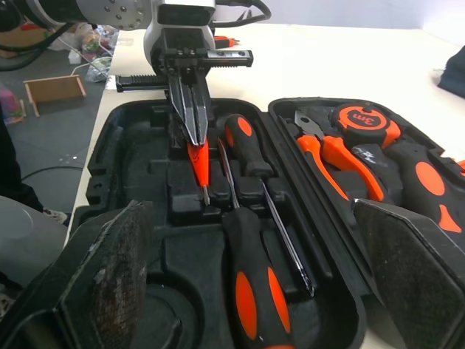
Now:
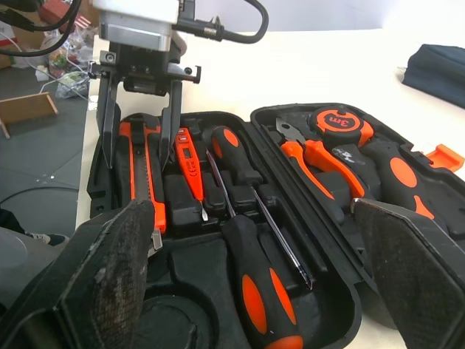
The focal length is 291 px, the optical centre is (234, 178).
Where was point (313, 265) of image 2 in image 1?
[317, 269]
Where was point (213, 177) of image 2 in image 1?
[221, 166]
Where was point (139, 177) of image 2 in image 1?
moved
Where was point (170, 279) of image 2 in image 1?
[159, 268]
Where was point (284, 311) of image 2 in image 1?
[278, 317]
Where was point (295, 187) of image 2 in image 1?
[307, 184]
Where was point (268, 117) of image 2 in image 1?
[287, 109]
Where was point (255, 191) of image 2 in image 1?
[263, 183]
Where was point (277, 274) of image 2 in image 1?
[276, 275]
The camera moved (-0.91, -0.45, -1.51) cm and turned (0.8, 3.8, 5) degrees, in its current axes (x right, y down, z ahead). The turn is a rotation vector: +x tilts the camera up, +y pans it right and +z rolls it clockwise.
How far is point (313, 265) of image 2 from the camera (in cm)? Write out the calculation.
Match in image 1: (317, 269)
Lens distortion: small
Without the rotation = (317, 269) rotated by (-0.8, -3.8, -5) degrees = (304, 265)
Shift in x = 304 - 313 = -9 px, too small to triangulate
Estimated depth: about 18.7 cm
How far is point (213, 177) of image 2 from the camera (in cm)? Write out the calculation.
Match in image 1: (221, 166)
Lens distortion: small
Without the rotation = (221, 166) rotated by (-0.8, -3.8, -5) degrees = (201, 172)
Shift in x = 201 - 213 = -12 px
Pixels from centre = 201 - 234 = -33 px
Depth = (focal length * move right - pixels from centre * move ahead) / shift = (291 * (-0.91) - (-33) * (-1.51)) / (-12) = (-264.81 - 49.83) / (-12) = -314.64 / (-12) = 26.2 cm
